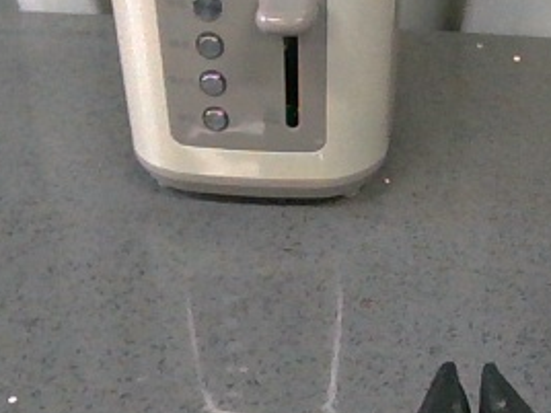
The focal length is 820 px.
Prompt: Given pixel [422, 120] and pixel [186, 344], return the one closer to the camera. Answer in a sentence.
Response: Pixel [186, 344] is nearer the lens.

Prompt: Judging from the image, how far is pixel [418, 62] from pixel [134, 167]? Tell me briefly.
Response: Roughly 256mm.

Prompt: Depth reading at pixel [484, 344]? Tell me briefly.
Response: Estimated at 381mm.

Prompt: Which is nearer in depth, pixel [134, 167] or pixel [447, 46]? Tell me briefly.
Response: Pixel [134, 167], by the look of it.

